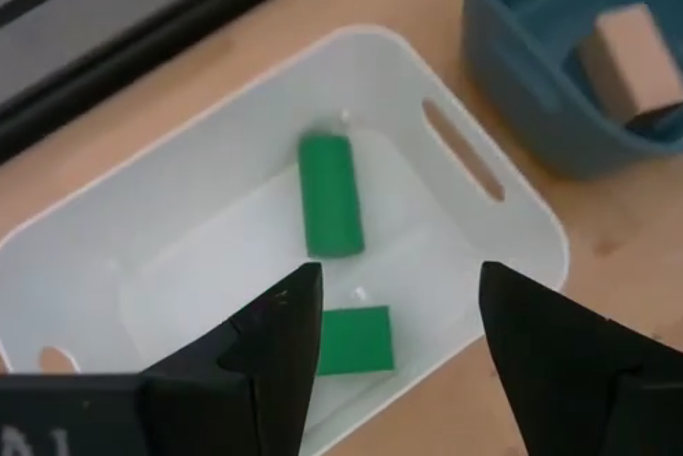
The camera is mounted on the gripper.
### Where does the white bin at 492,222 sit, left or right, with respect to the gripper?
right

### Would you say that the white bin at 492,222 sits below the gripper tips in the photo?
no

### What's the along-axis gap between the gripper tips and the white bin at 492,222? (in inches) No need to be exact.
4in

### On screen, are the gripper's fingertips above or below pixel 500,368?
above

